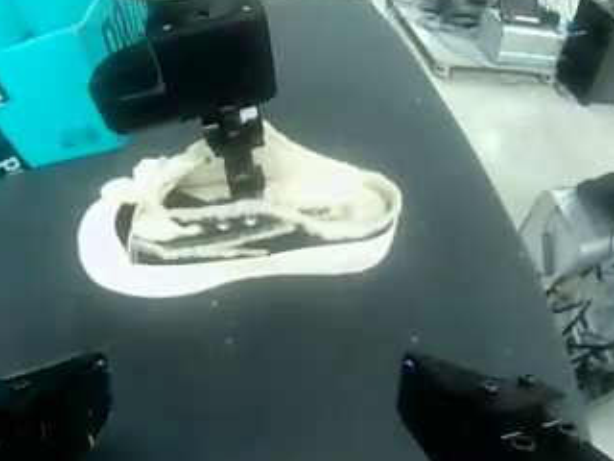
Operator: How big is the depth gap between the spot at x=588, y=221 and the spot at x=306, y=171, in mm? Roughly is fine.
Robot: 573 mm.
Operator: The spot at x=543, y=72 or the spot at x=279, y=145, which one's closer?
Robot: The spot at x=279, y=145.
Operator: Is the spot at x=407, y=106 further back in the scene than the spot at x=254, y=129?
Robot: Yes.
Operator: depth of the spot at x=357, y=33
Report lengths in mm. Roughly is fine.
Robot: 570 mm.
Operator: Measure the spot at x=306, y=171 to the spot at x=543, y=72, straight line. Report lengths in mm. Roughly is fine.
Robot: 2063 mm.
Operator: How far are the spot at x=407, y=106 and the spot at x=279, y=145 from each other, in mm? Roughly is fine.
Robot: 224 mm.
